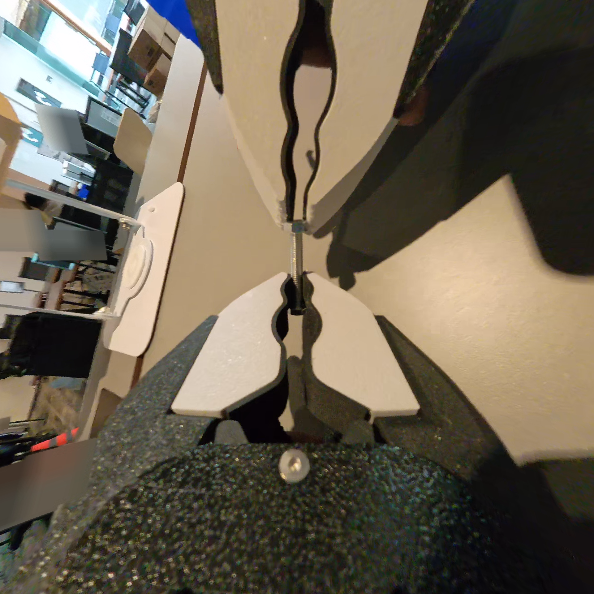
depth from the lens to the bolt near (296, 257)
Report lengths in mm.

Depth: 115 mm.

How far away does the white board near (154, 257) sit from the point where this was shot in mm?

About 321 mm.

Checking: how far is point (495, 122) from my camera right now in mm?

114 mm, roughly.

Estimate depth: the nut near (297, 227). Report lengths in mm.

Somewhere near 111 mm.

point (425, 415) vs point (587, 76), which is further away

Point (587, 76) lies farther out.

